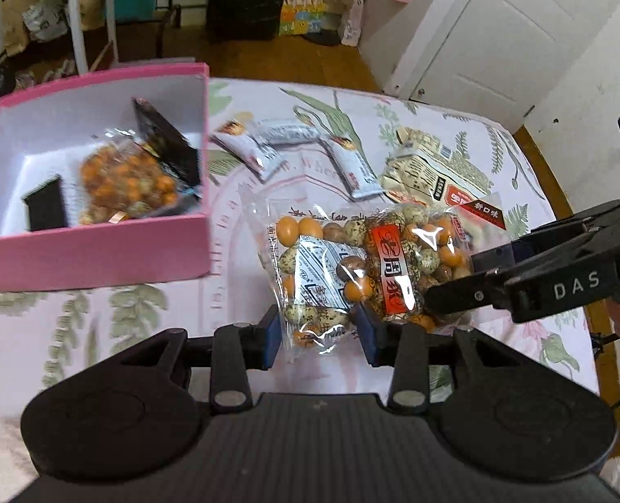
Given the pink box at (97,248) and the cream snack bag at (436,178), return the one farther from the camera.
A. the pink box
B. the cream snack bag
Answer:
B
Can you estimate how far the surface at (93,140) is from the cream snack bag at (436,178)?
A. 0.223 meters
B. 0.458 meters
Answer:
B
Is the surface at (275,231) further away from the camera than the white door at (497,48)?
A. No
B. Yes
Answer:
A
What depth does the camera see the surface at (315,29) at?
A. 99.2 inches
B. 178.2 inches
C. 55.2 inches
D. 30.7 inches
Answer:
C
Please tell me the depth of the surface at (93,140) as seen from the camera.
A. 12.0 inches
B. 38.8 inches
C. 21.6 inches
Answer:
A
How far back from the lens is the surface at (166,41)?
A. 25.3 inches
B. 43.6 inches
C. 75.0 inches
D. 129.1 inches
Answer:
B
